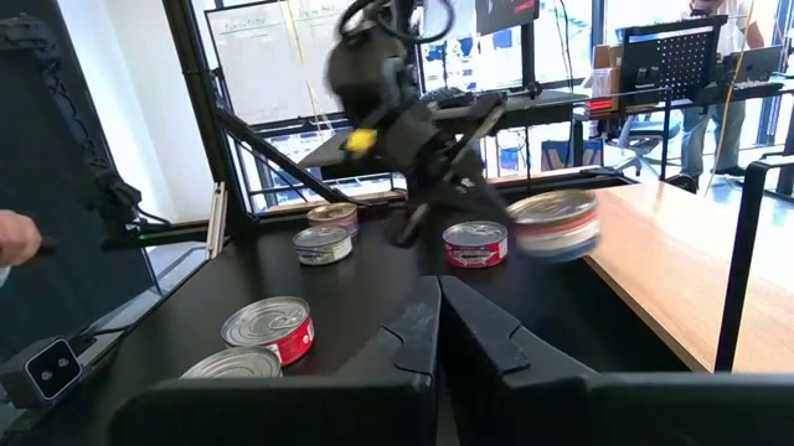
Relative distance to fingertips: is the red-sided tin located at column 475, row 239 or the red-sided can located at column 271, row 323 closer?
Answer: The red-sided can.
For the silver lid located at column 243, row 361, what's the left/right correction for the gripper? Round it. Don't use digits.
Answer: Left: fifteen centimetres.
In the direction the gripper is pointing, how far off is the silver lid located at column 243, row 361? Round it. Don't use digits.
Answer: Nineteen centimetres.
